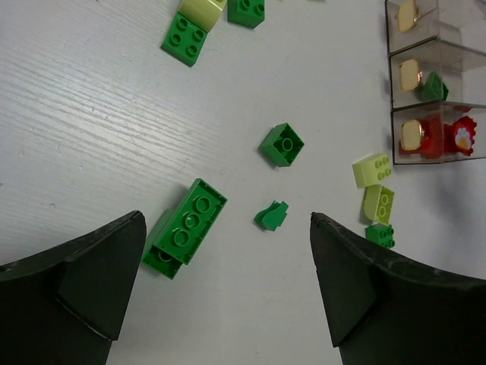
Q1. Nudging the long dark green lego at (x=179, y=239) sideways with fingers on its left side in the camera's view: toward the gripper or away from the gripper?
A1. toward the gripper

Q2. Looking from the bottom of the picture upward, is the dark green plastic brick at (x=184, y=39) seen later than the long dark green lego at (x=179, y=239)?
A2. yes

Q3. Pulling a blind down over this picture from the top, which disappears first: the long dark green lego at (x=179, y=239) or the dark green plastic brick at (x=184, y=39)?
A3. the dark green plastic brick

